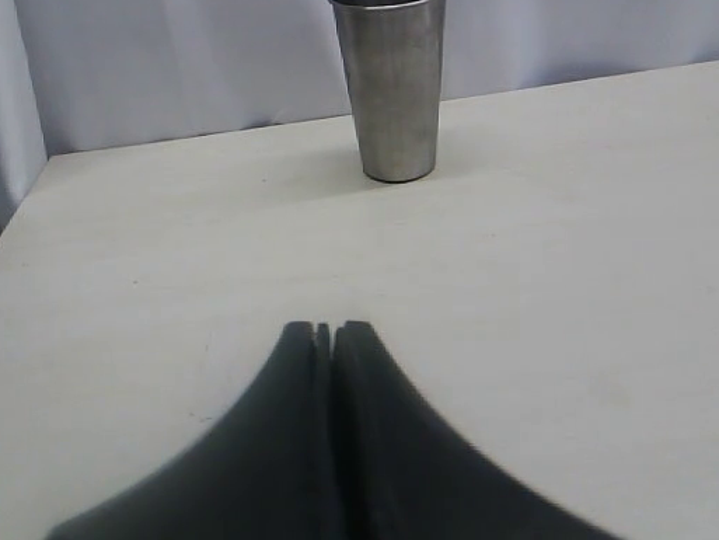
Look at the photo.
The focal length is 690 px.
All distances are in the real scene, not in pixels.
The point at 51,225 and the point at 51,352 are 16.9 centimetres apart.
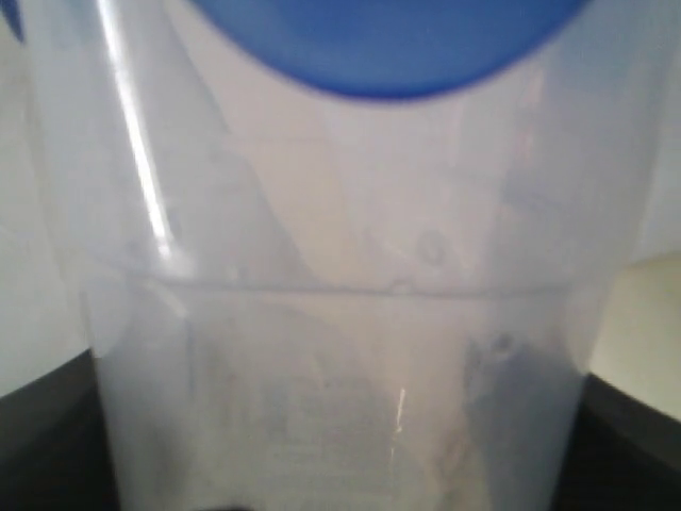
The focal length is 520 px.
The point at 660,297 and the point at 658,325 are 1.3 centimetres apart.
